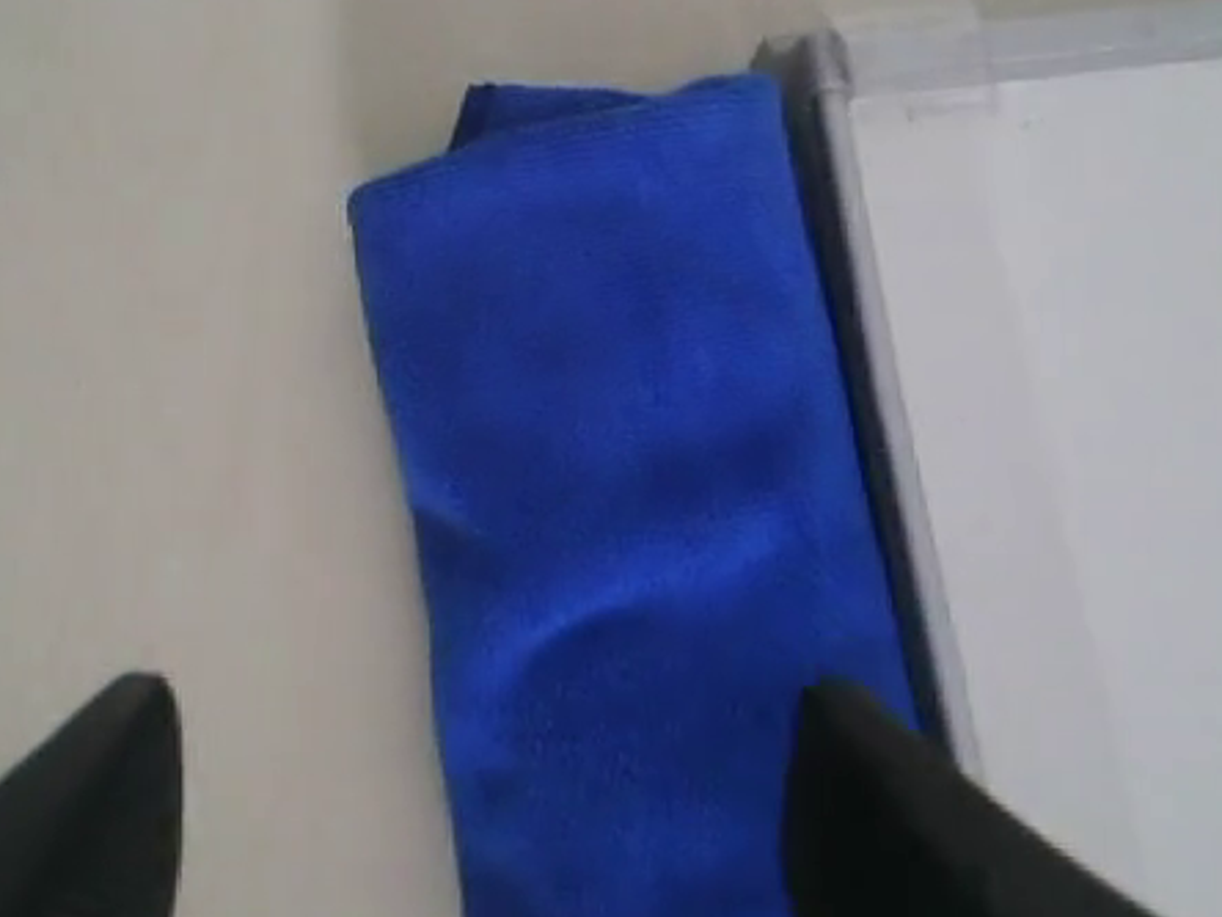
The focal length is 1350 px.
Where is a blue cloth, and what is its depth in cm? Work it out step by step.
Pixel: (612, 375)
Edge pixels: (424, 586), (870, 517)
Size in pixels = sqrt((870 - 424)**2 + (586 - 517)**2) = 451 px
Physical size ~ 7.9 cm
Distance from the camera = focal length * physical size / size in pixels = 1350 * 7.9 / 451 = 23.6 cm
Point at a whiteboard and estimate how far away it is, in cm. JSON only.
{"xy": [1121, 218], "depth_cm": 27.6}
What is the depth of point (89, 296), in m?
0.273
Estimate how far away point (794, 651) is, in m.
0.229
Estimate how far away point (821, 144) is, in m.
0.253
